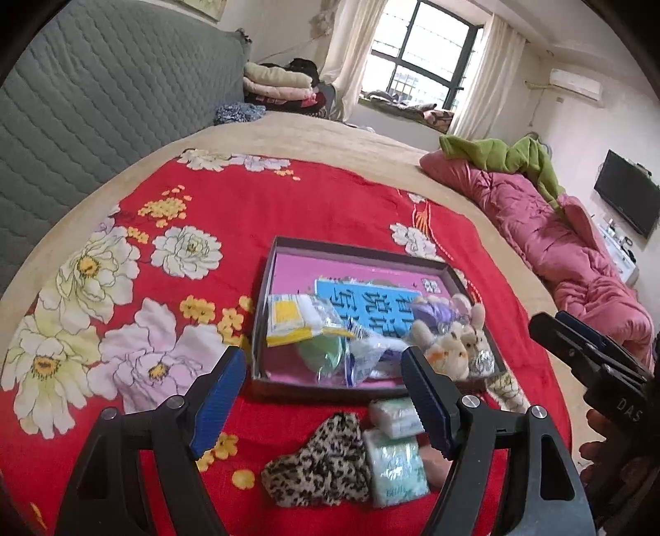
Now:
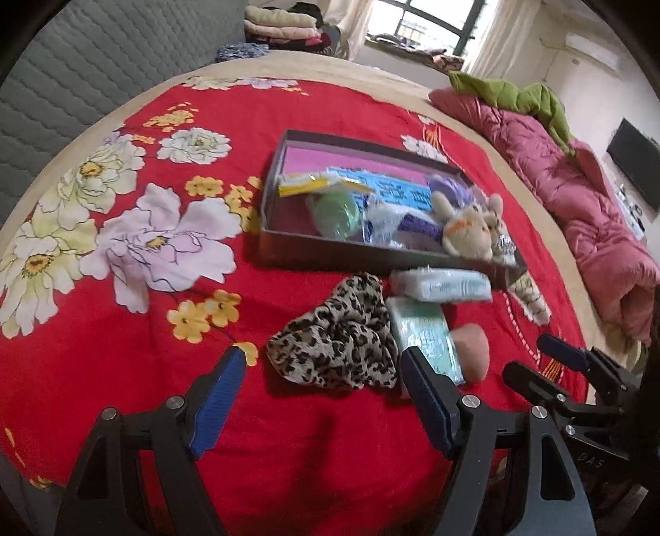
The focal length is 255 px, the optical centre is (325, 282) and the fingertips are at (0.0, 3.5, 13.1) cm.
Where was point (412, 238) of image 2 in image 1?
[391, 366]
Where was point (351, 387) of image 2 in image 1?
[330, 505]
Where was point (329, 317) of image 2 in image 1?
[311, 459]
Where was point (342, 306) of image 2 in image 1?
[322, 451]
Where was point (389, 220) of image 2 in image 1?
[369, 358]
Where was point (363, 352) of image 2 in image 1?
[340, 481]
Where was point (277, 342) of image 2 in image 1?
[270, 475]
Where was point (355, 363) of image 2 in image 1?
[333, 489]
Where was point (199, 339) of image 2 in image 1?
[205, 468]
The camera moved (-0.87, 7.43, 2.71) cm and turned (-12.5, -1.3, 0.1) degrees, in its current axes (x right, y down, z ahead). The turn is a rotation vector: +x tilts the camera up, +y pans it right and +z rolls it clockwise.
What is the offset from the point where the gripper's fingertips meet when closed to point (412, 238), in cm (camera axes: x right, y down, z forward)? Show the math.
Same point in image 1: (391, 366)
Lens distortion: too large to triangulate
Estimated depth: about 23.1 cm
Right of the camera: about 8.3 cm
Down from the camera: about -4.3 cm
Offset = (right, down, depth) - fingertips = (8.3, -4.3, 23.1) - (0.0, 3.5, 13.1) = (8.3, -7.8, 10.0) cm
Between the fingers? no
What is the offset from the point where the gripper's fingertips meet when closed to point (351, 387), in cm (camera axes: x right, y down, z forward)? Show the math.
Same point in image 1: (330, 505)
Lens distortion: too large to triangulate
Estimated depth: about 14.9 cm
Right of the camera: about 1.6 cm
Down from the camera: about 6.5 cm
Offset = (right, down, depth) - fingertips = (1.6, 6.5, 14.9) - (0.0, 3.5, 13.1) = (1.6, 3.0, 1.8) cm
Between the fingers? no
